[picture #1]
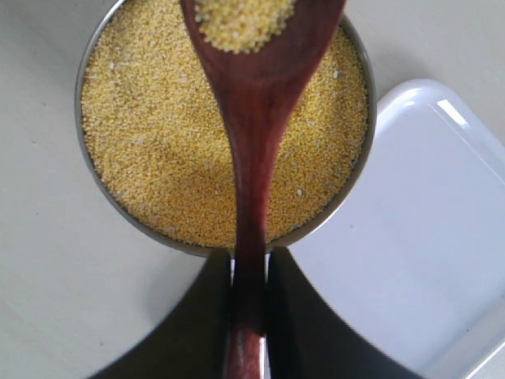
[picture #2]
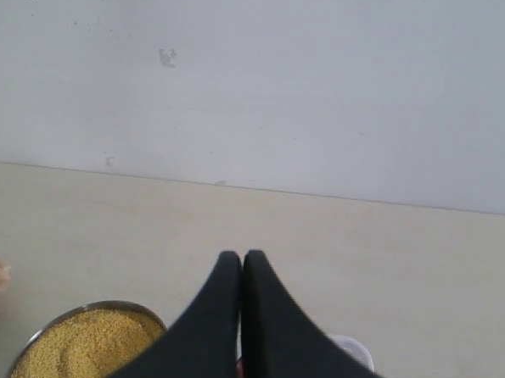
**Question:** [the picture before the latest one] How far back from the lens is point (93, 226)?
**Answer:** 28.0 centimeters

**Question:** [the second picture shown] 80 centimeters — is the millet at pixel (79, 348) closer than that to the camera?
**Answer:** Yes

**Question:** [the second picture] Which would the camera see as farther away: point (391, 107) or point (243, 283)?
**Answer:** Point (391, 107)

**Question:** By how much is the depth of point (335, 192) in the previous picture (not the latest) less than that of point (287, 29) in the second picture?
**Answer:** 34.9 centimeters

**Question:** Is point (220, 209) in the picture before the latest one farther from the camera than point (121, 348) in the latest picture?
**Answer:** No

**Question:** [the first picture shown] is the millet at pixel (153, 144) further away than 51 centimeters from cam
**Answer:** No

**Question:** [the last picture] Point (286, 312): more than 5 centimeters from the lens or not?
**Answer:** Yes

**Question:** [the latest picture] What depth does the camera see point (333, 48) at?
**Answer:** 57.4 centimeters

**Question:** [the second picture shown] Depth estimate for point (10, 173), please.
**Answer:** 82.5 centimeters

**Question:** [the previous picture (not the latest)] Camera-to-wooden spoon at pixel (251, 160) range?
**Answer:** 10.7 centimeters

